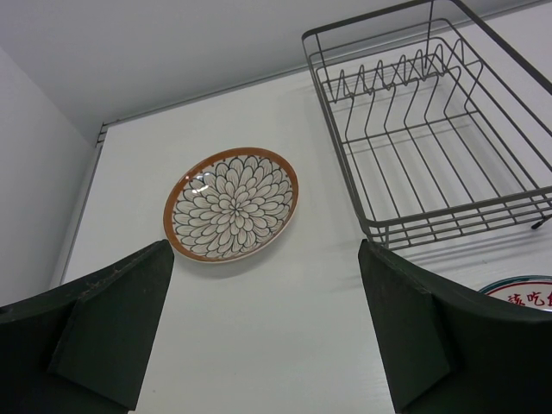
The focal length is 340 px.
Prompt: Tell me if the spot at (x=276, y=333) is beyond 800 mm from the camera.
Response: No.

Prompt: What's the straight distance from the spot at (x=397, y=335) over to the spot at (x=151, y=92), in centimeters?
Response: 80.3 cm.

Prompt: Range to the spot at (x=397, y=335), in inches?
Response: 4.1 in.

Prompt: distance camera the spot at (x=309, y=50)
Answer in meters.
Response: 0.745 m.

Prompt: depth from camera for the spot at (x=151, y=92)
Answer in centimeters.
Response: 77.1 cm.

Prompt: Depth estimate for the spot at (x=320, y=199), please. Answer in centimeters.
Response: 49.8 cm.

